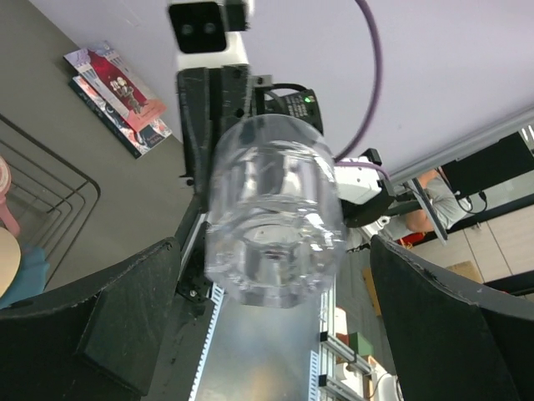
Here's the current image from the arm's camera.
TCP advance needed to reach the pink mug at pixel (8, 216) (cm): 15.5
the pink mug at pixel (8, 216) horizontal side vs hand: left
